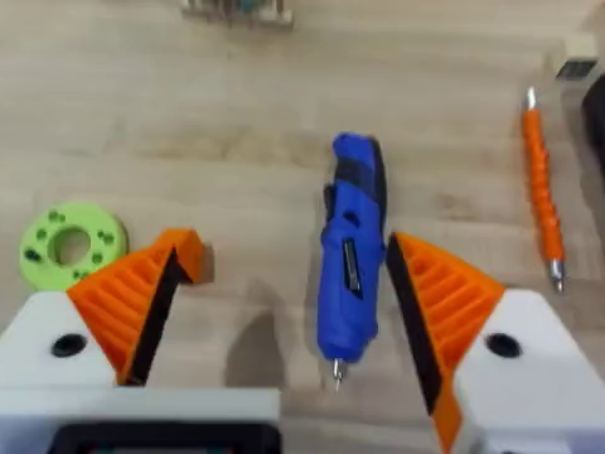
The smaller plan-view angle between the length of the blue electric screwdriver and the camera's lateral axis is 85 degrees.
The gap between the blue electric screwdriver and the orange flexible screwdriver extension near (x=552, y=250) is 13.8cm.
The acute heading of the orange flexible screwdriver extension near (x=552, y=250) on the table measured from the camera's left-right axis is 87 degrees.
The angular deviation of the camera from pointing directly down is 22 degrees.
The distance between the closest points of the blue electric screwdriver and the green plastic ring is 17.0cm.
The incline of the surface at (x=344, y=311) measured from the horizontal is 7 degrees.
